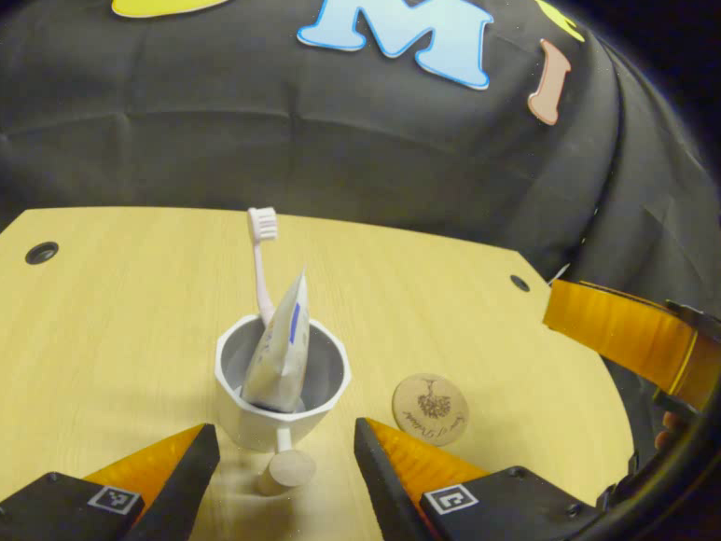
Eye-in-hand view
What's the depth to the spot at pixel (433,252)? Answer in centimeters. 55.5 centimeters
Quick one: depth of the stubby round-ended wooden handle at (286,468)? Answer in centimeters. 10.6 centimeters
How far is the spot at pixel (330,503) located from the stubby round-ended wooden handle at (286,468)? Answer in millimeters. 111 millimeters
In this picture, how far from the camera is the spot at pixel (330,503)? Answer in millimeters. 161 millimeters
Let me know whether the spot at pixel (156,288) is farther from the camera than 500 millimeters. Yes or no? no
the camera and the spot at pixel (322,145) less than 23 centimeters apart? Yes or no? no
